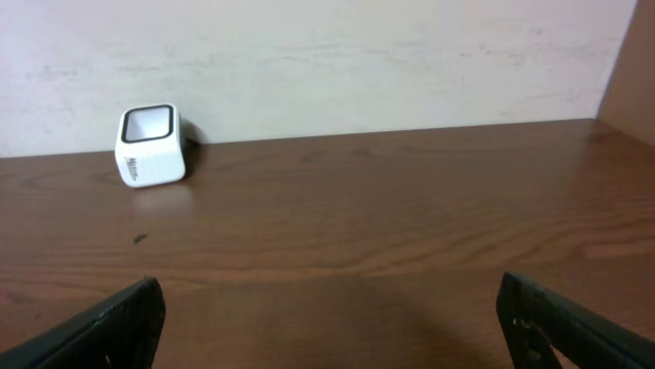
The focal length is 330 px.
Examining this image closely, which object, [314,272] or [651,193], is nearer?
[314,272]

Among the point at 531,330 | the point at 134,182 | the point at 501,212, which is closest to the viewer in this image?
the point at 531,330

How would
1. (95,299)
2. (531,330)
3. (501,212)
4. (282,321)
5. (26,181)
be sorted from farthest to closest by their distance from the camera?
1. (26,181)
2. (501,212)
3. (95,299)
4. (282,321)
5. (531,330)

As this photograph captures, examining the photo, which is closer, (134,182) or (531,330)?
(531,330)

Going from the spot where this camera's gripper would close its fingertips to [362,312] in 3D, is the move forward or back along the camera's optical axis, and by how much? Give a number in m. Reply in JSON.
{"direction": "forward", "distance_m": 0.186}

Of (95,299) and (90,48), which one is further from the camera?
(90,48)

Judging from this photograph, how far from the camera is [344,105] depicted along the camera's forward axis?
22.87 inches

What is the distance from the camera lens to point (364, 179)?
0.466m

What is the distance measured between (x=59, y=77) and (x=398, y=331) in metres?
0.634

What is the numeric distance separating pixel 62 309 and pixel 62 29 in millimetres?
435

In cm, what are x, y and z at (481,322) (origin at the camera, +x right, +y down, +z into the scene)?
(12.7, 11.2, 26.6)

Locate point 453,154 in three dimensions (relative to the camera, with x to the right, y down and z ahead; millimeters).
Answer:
(204, -45, 521)

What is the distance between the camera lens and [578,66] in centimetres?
56.6

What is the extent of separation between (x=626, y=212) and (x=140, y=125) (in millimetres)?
645

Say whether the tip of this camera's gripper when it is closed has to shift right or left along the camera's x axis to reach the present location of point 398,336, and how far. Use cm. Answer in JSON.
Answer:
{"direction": "right", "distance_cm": 5.8}

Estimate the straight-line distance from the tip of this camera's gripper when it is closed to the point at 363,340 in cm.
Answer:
18.8

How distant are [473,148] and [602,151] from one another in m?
0.191

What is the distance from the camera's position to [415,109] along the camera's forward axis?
0.591m

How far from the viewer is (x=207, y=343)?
0.263m

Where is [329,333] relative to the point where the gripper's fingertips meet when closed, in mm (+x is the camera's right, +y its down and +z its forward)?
(4, 86, 171)

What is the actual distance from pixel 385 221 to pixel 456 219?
3.23 inches

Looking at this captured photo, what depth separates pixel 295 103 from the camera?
57.5 centimetres

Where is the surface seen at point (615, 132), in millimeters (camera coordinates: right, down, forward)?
(496, -86, 560)

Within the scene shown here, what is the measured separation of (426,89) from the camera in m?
0.574

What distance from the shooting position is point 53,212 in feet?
1.433

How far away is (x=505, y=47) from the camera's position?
544 millimetres

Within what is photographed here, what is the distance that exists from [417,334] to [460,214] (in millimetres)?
175
